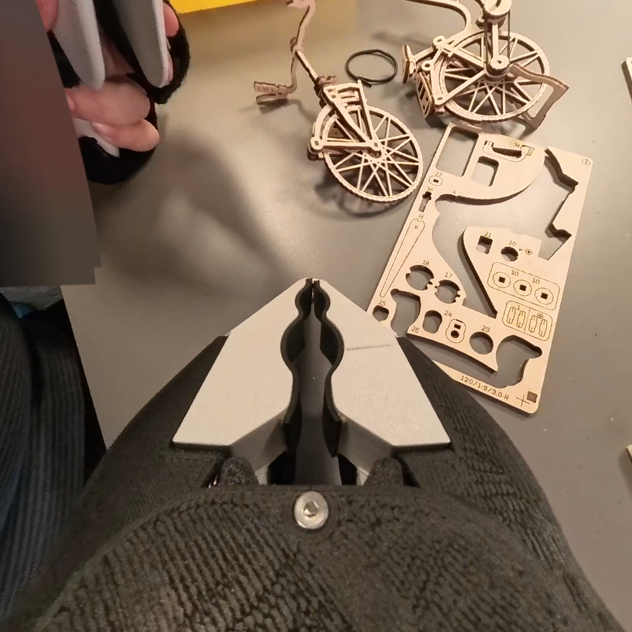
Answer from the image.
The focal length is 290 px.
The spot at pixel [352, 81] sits 8.3 inches from the camera.
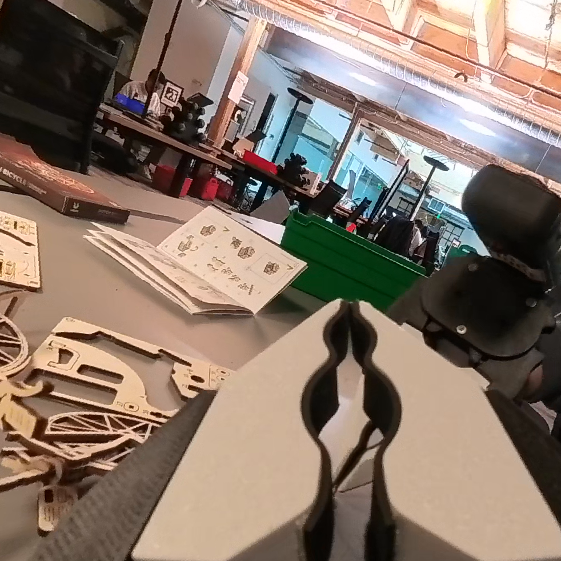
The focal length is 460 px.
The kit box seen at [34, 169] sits 24.6 inches from the camera.
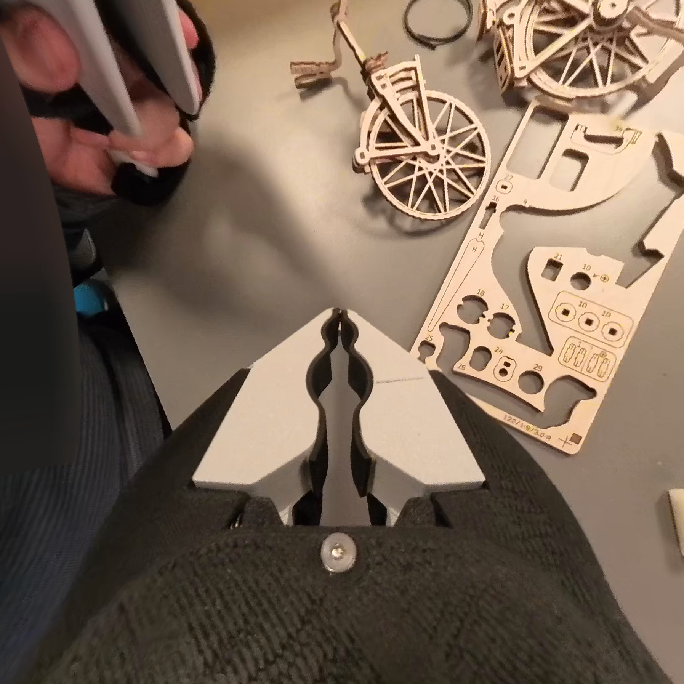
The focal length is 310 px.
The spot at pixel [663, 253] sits 5.8 inches from the camera.
